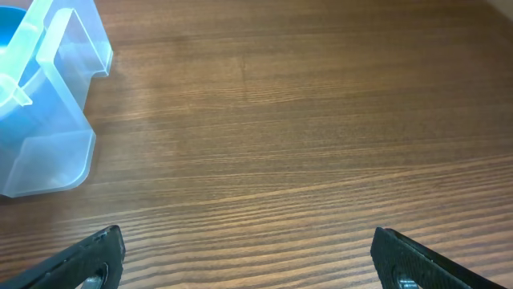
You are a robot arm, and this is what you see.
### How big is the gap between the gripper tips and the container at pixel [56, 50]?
254 mm.

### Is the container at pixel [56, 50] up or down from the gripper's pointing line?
Up.

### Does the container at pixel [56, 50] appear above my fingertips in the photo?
Yes.

